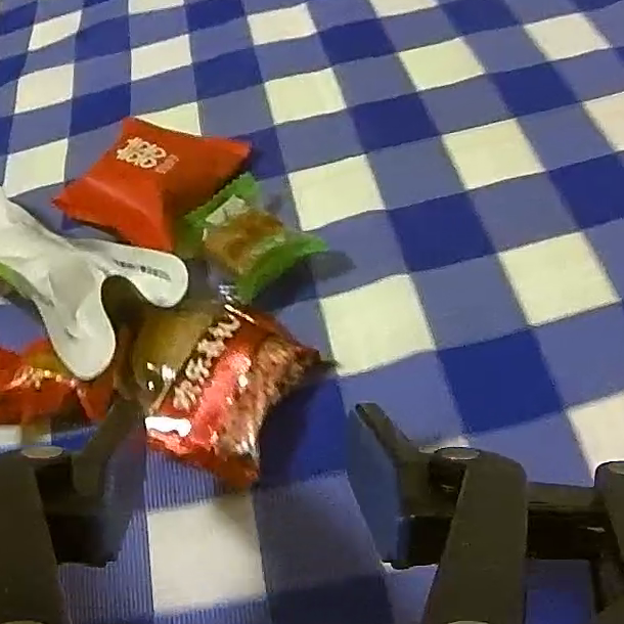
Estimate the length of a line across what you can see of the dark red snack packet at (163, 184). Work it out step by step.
Actual size ~ 3.3 cm
Edge pixels: (113, 145), (193, 208)
Size in pixels = sqrt((193 - 113)**2 + (208 - 145)**2) = 102 px
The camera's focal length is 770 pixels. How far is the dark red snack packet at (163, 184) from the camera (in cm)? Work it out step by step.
Distance from the camera = focal length * actual size / size in pixels = 770 * 3.3 / 102 = 24.9 cm
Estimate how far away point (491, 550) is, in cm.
7.1
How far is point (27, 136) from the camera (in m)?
0.31
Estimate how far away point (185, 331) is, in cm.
20.4
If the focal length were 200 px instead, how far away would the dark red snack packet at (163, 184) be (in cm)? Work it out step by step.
Distance from the camera = focal length * actual size / size in pixels = 200 * 3.3 / 102 = 6.5 cm
